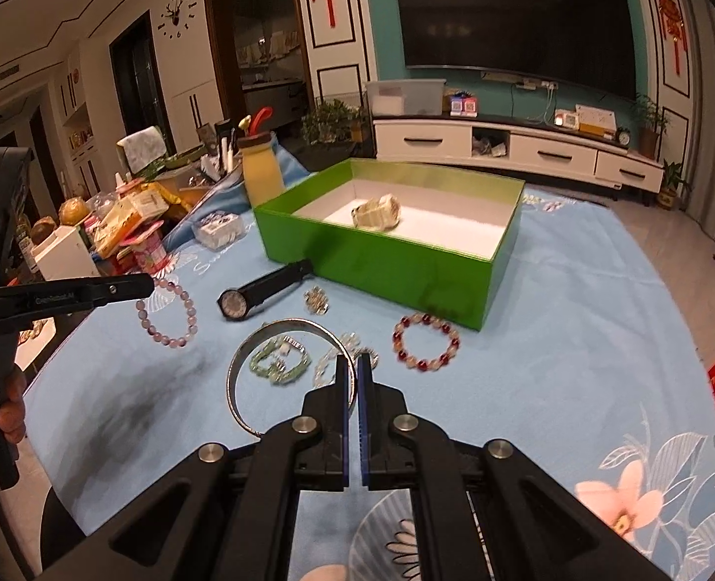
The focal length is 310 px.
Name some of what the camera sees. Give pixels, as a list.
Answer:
- metal bangle (246,355)

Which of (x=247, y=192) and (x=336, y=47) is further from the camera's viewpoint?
(x=336, y=47)

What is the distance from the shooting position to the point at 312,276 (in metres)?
0.343

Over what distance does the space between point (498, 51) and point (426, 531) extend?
2195 millimetres

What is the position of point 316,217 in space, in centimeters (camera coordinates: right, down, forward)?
(-6.0, -10.7, 43.7)

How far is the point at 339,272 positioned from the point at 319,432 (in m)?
0.243

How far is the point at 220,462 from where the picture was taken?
6.2 cm

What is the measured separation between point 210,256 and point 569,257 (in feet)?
1.629

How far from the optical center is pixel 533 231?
372 mm

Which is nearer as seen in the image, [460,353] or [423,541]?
[423,541]

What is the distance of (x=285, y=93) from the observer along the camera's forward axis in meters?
3.124

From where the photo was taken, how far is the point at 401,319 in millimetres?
271

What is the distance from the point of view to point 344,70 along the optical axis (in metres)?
1.740

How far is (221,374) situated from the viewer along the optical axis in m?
0.244

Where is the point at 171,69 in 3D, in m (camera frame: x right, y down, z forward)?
(-1.815, -2.155, 1.965)

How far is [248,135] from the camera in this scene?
46.3cm

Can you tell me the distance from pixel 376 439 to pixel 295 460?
0.023 metres

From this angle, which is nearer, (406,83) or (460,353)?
(460,353)
